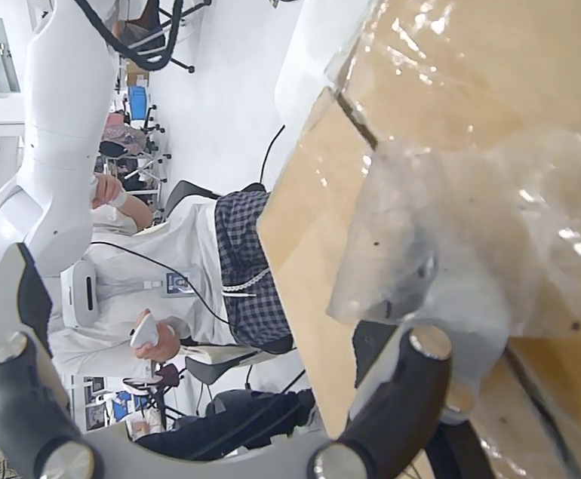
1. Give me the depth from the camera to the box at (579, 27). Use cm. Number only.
7.2
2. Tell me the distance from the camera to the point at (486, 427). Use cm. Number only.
10.8
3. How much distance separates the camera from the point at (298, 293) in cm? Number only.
19.5
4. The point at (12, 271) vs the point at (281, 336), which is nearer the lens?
point at (12, 271)
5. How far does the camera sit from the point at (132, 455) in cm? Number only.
5.6
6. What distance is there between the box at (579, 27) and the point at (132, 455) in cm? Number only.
11.2
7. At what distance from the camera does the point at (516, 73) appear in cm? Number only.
8.4
